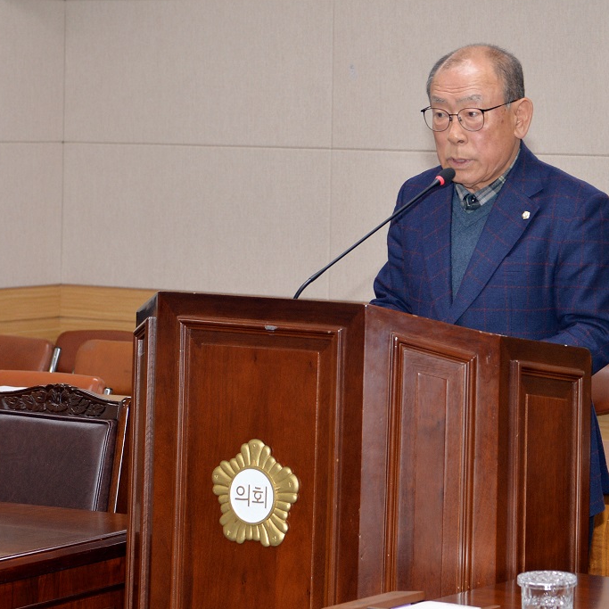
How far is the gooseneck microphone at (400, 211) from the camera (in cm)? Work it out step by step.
Edges: (294, 292), (454, 171)
Physical size across the view ≈ 37.2 cm
Apparent size = √((454 − 294)² + (292 − 171)²) = 201 px
Focal length ≈ 1580 px
Depth = focal length × physical size ÷ apparent size = 1580 × 37.2 ÷ 201 = 292.4 cm
